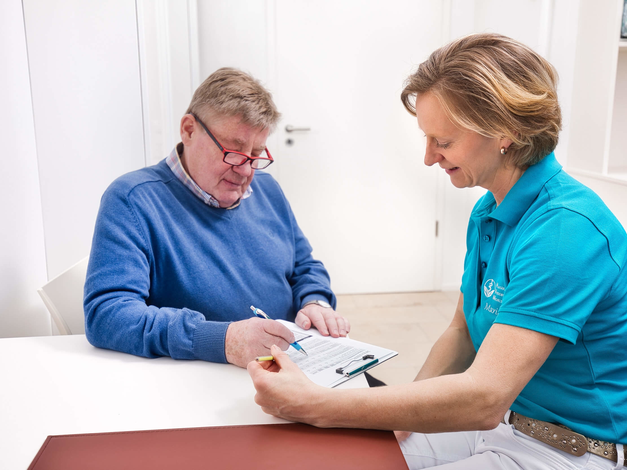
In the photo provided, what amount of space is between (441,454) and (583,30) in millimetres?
2077

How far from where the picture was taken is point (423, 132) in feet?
3.22

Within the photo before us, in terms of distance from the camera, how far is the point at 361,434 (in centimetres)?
74

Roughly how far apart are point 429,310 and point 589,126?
1.49 meters

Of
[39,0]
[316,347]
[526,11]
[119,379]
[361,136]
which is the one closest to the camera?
[119,379]

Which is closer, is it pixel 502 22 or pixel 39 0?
pixel 39 0

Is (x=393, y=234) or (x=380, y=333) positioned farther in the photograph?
(x=393, y=234)

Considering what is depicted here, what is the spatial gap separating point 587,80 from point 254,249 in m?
1.77

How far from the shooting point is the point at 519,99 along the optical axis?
87 centimetres

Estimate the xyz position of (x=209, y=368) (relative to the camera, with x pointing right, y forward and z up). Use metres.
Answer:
(-0.20, 0.94, -0.25)

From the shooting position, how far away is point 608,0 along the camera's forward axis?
6.66 feet

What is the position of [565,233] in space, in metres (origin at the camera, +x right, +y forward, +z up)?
(0.41, 0.80, 0.00)

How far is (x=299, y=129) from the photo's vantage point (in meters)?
3.25

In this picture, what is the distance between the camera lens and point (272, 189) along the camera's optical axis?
1.57 m

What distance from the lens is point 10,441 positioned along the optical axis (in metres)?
0.71

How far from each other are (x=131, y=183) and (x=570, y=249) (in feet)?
3.17

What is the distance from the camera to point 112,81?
1878 mm

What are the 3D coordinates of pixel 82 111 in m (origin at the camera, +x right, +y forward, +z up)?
(-0.80, 1.69, 0.42)

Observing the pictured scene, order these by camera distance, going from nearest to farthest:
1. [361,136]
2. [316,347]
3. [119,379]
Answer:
[119,379], [316,347], [361,136]

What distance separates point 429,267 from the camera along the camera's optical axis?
3530 millimetres

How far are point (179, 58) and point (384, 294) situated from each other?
204cm

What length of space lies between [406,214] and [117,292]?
263cm
